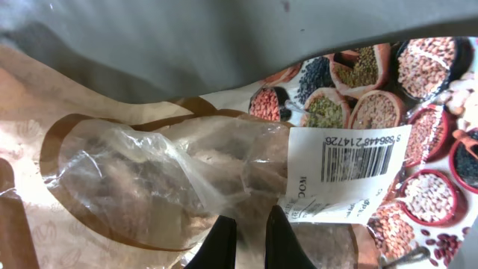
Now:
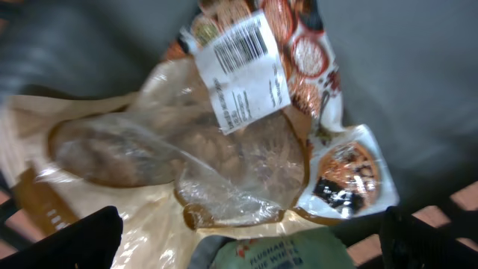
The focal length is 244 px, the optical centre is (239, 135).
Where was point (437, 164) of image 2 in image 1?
out of view
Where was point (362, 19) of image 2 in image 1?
out of view
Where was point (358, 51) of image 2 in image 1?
out of view
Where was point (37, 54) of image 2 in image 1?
out of view
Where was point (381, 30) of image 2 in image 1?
out of view
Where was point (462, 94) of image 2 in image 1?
out of view
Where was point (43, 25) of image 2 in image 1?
out of view
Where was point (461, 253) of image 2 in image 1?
on the gripper
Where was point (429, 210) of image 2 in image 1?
out of view
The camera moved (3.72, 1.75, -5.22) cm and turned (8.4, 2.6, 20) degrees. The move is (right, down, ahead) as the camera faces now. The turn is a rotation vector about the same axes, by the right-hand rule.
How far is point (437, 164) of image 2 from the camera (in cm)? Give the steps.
Same point in image 1: out of view, so can't triangulate
Depth by eye ≈ 15.0 cm
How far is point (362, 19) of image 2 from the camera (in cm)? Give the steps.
Same point in image 1: out of view, so can't triangulate
Depth by eye ≈ 12.7 cm
